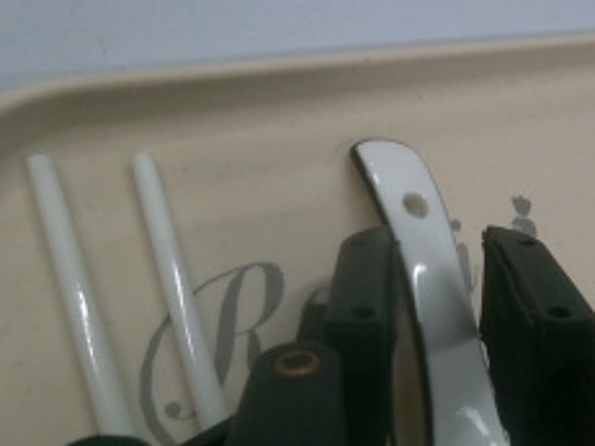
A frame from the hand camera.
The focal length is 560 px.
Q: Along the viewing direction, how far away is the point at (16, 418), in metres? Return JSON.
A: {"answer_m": 0.090}
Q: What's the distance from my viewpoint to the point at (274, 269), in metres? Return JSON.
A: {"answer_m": 0.111}
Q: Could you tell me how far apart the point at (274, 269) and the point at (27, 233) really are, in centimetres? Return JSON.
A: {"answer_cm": 4.2}
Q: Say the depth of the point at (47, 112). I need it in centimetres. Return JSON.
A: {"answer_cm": 9.8}
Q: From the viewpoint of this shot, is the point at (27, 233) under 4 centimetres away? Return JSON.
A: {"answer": false}
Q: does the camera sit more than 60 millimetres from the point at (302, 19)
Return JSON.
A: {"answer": true}
